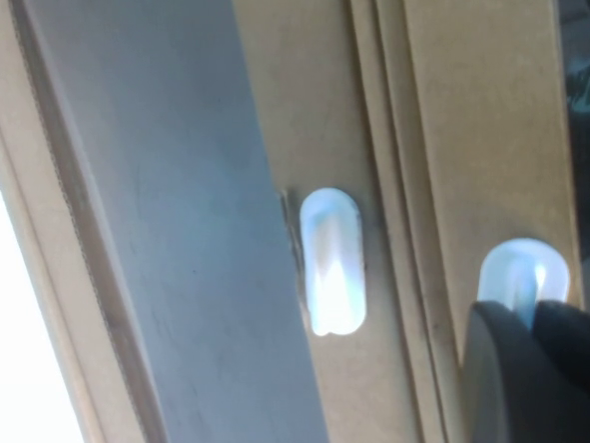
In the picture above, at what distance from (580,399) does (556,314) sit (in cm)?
3.0

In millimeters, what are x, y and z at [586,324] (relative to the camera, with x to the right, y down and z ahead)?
(49, 17, 102)

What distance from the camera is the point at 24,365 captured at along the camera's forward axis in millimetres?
219

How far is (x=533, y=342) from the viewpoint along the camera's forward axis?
0.316ft

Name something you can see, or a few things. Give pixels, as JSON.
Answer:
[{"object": "large grey window", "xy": [166, 214]}]

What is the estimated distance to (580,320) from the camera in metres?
0.104

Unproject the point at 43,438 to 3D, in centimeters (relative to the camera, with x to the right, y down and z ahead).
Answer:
(-9.3, 8.1, 22.4)

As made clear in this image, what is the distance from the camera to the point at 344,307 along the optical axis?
140mm

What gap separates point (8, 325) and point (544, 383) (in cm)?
19.0

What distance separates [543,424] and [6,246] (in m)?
0.196

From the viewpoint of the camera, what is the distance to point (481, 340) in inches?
3.95

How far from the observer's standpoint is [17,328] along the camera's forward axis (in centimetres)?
21.7

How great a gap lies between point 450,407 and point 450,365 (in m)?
0.012

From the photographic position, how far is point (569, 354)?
0.336ft

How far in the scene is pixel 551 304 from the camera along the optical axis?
0.112 m
